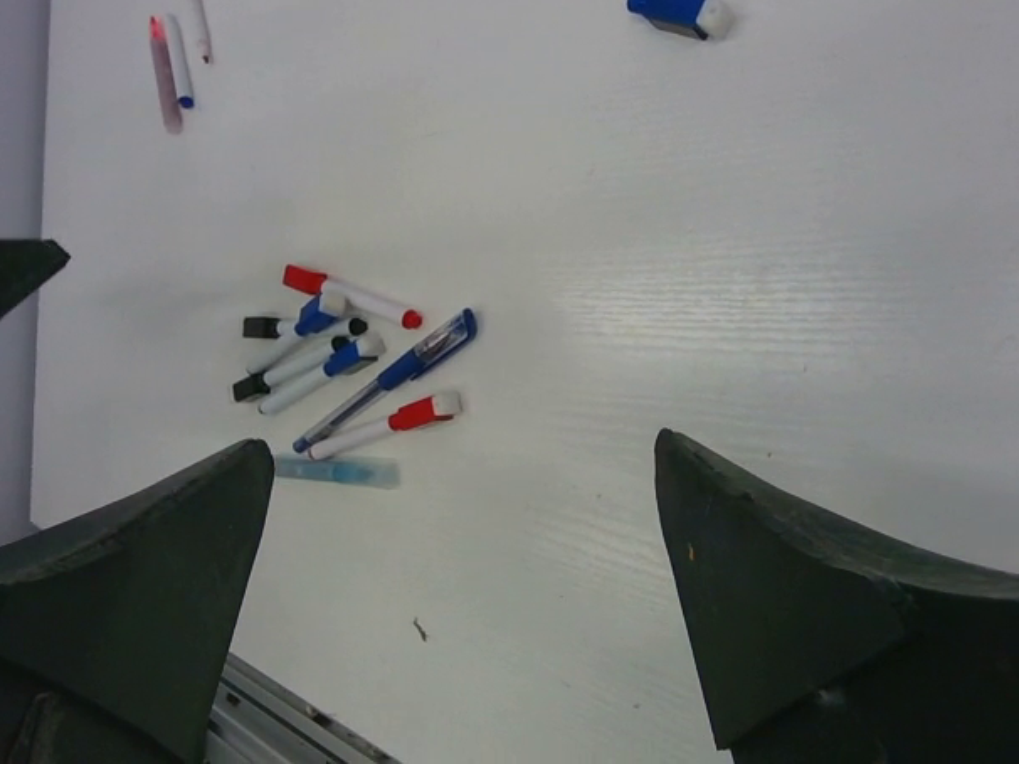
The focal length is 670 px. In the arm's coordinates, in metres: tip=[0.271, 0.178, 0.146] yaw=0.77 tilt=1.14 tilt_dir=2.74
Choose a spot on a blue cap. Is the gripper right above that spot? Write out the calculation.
Blue cap: at (678, 10)
Spot straight below the gripper: (686, 445)
Error right in the picture ≈ 0.015 m
Error up in the picture ≈ 0.151 m
Picture right, in the arm's axes = (cos(yaw), sin(yaw)) = (cos(0.77), sin(0.77)) = (0.718, 0.696)
Picture up, in the arm's axes = (-sin(yaw), cos(yaw)) = (-0.696, 0.718)
Move = error right × picture right + error up × picture up = 0.015 × (0.718, 0.696) + 0.151 × (-0.696, 0.718) = (-0.094, 0.119) m
Goal = tip + move = (0.271, 0.178) + (-0.094, 0.119) = (0.177, 0.297) m
Distance to move = √((-0.094)² + 0.119²) = 0.152 m
Lined up (within 0.02 m)? 0.152 ≥ 0.02, so no
